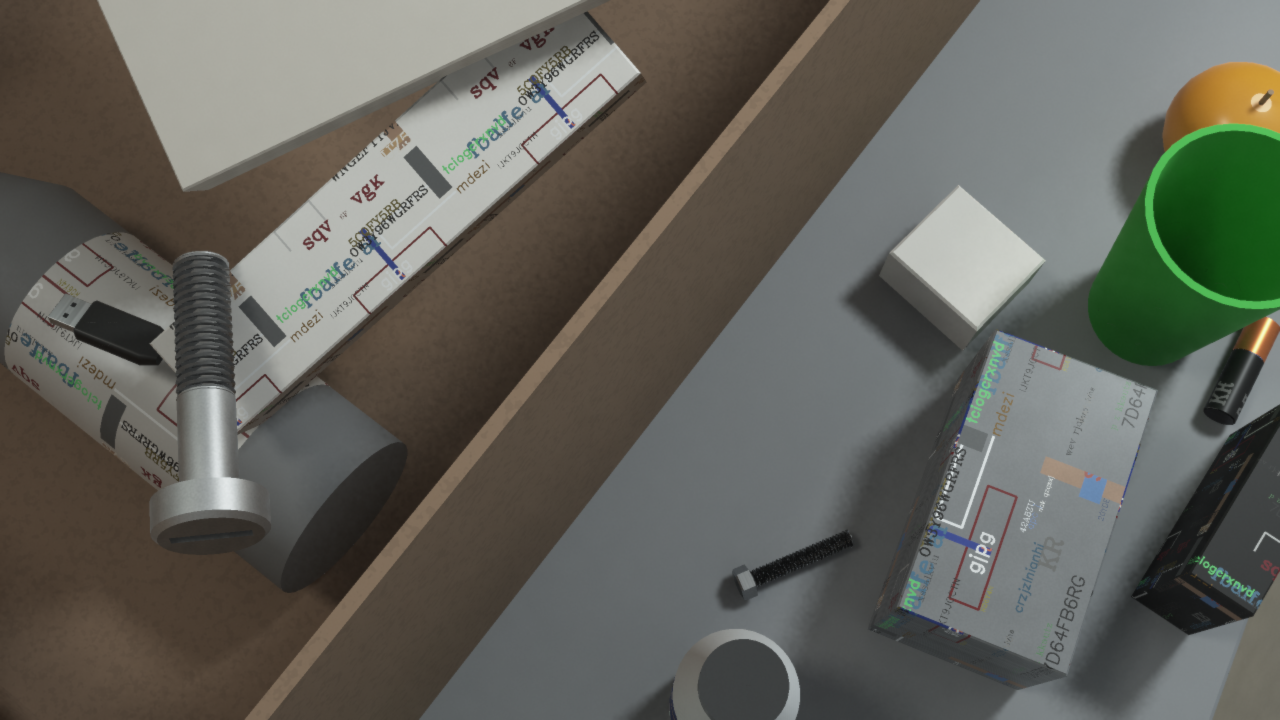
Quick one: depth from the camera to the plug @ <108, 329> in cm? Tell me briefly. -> About 54.6 cm from the camera.
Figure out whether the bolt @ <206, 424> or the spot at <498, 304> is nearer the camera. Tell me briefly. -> That would be the bolt @ <206, 424>.
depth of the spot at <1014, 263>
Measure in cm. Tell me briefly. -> About 63.4 cm from the camera.
